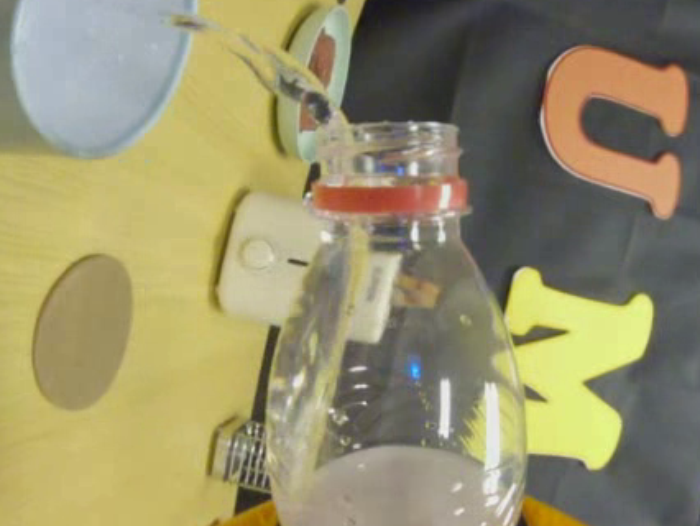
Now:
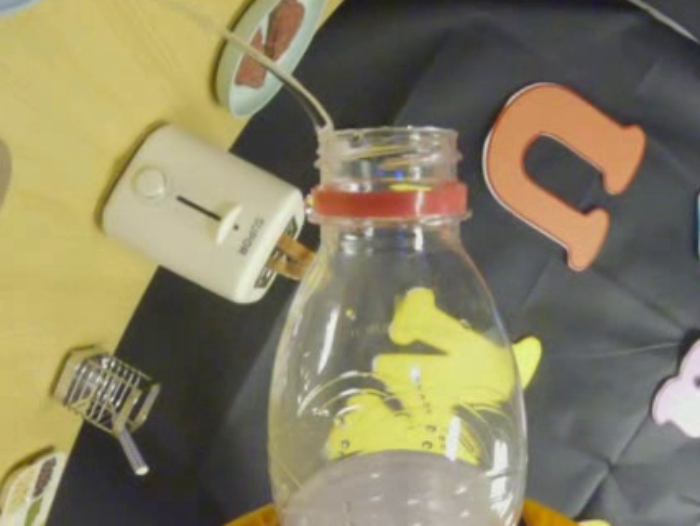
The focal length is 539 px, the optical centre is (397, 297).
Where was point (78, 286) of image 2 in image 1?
[211, 369]
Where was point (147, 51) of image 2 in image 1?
[213, 126]
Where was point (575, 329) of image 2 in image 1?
[680, 275]
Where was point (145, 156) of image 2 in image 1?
[242, 229]
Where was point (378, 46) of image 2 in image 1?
[412, 53]
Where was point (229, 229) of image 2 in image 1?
hidden
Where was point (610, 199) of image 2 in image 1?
[673, 142]
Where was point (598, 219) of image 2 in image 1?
[668, 163]
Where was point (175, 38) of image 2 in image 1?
[233, 104]
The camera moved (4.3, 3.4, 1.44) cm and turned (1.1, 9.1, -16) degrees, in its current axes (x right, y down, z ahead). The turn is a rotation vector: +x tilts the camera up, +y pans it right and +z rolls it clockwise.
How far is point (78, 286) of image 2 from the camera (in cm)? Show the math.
In image 1: (211, 369)
Lens distortion: too large to triangulate
Depth ~ 48.6 cm
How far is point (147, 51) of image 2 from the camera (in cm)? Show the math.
In image 1: (213, 126)
Lens distortion: too large to triangulate
Depth ~ 36.2 cm
